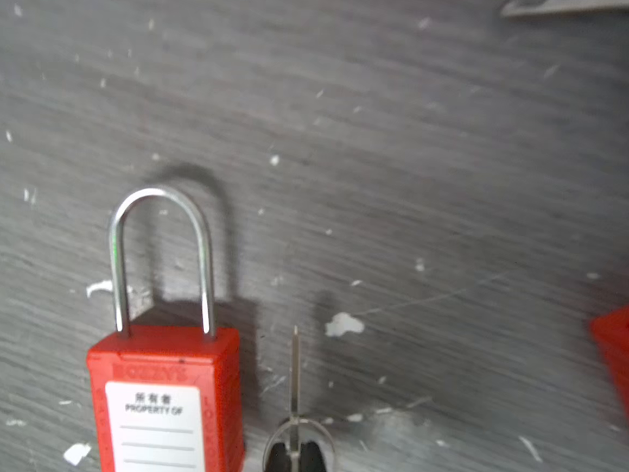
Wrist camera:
Operator: What is the true 3D distance from the spot at pixel (303,8) to the spot at pixel (144,224) (cm)? Round it. Leave out the unit.
Robot: 7
Operator: Give me the depth of the spot at pixel (569,297). (Unit: cm) Round it. Leave out the unit.
Robot: 10
Operator: What is the direct line distance between the spot at pixel (377,348) and the spot at pixel (86,88) (cm)? Round it. Leave out the unit.
Robot: 11
Operator: Estimate the camera's range to the spot at pixel (86,88). (Unit: cm) Round it. Leave out the unit.
Robot: 11
Operator: So how far away from us is the spot at pixel (513,446) in this picture (cm)? Round it. Leave out the unit.
Robot: 11
Operator: What distance is the spot at pixel (377,348) from the camera at (cm)? Round it. Leave out the unit.
Robot: 11
